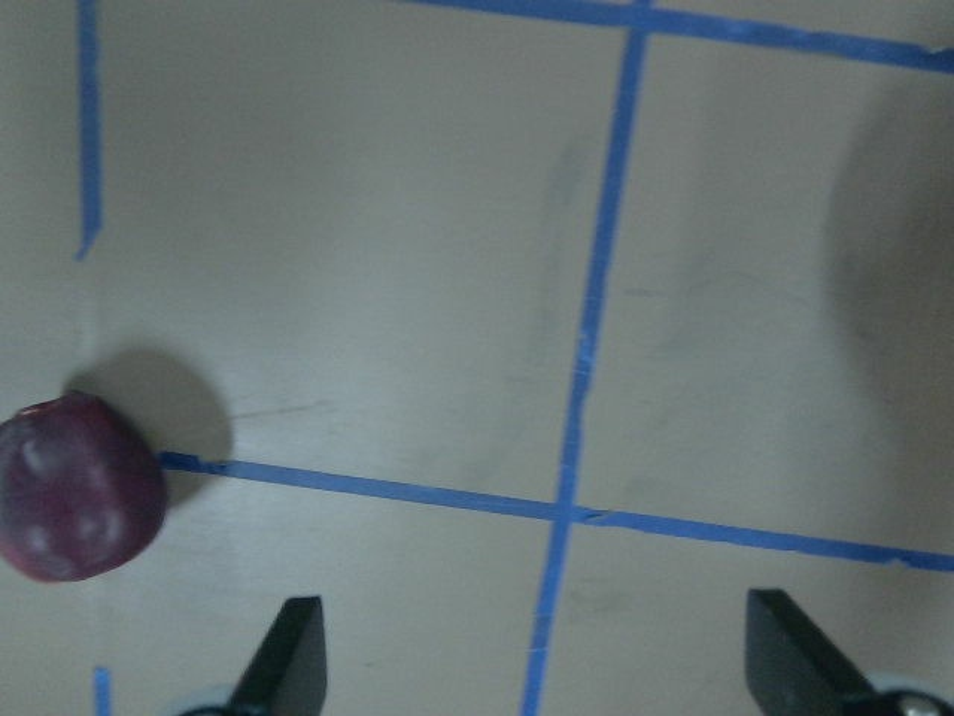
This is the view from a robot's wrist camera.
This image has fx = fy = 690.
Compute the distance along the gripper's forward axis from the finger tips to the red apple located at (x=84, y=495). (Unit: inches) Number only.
5.4
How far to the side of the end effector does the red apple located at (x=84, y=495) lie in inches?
left 7.2
